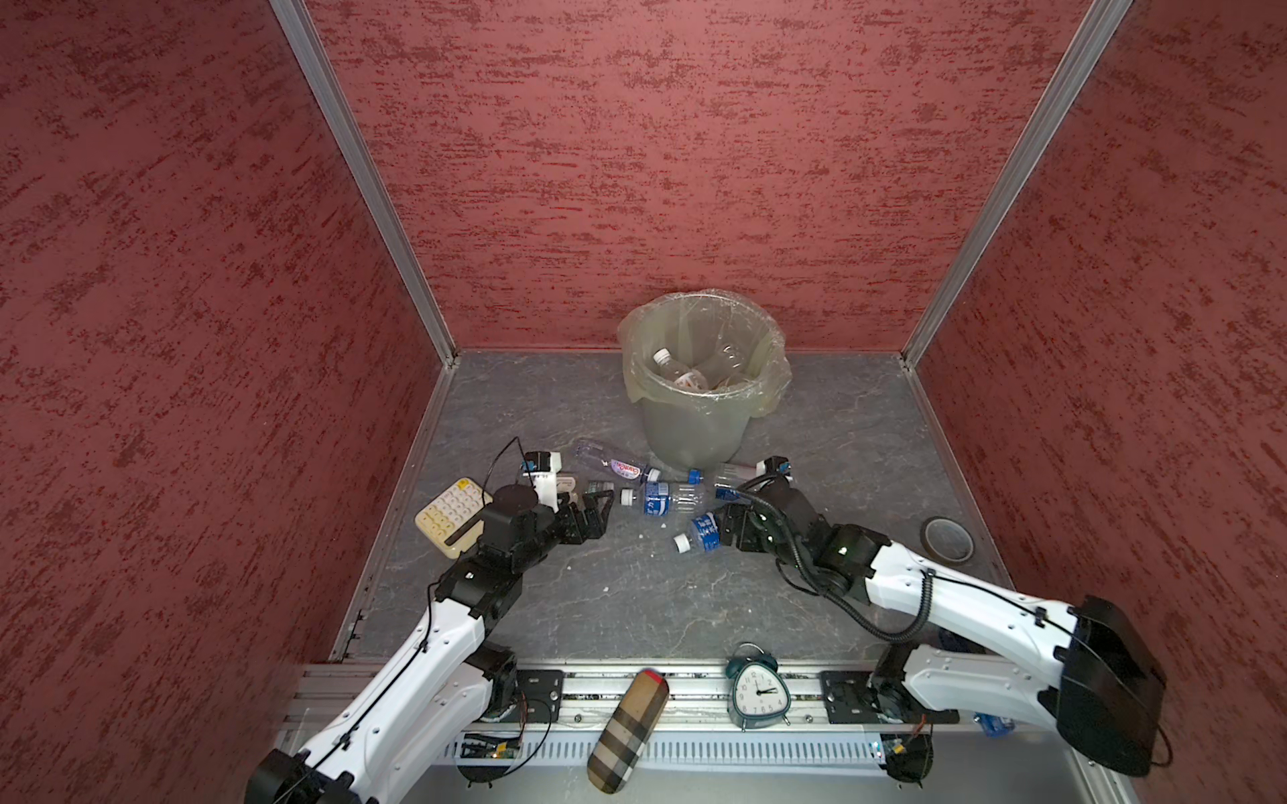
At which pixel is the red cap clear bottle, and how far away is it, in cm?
(726, 364), 96.5 cm
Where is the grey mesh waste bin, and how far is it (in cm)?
(700, 366), 103.0 cm
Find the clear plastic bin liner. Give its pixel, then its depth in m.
(701, 342), 1.014 m
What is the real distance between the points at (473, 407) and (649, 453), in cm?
43.4
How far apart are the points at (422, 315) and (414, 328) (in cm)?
4.4
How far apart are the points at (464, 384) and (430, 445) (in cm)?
17.3
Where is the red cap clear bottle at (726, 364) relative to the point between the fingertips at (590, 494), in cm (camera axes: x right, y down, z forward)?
25.1, -23.0, 14.6
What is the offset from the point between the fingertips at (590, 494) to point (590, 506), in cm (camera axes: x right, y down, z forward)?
1.4, -0.2, -9.5
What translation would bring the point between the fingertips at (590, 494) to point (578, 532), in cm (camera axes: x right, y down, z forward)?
-0.3, 3.5, -10.4
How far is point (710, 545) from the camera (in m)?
0.876
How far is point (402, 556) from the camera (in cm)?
91.2
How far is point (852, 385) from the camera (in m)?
1.183
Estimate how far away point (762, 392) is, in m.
0.803
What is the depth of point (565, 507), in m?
0.710
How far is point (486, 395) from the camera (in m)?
1.160
